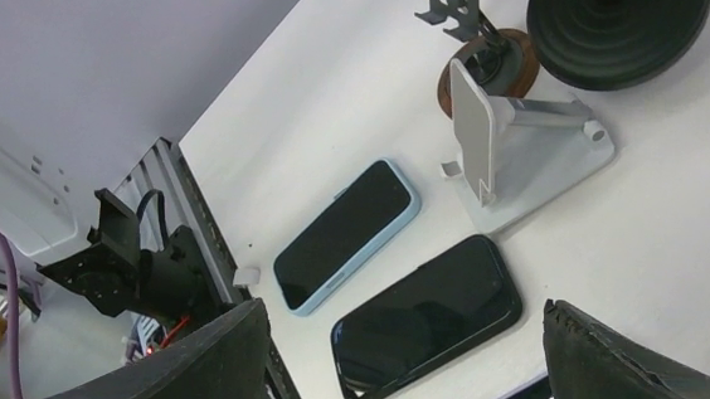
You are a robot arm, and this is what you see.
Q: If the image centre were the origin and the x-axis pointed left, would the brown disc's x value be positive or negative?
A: negative
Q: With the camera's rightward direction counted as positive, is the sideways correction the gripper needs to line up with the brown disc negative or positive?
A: positive
